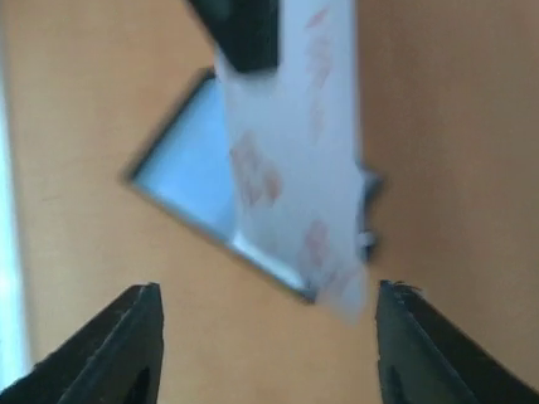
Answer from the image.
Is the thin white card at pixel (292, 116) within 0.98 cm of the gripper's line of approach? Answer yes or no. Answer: no
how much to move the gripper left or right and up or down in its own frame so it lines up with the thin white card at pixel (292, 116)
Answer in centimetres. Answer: right: 0.6 cm and up: 2.1 cm
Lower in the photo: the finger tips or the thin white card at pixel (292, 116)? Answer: the finger tips
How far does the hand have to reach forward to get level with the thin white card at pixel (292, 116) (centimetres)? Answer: 4.5 cm
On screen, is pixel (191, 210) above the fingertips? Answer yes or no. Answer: yes
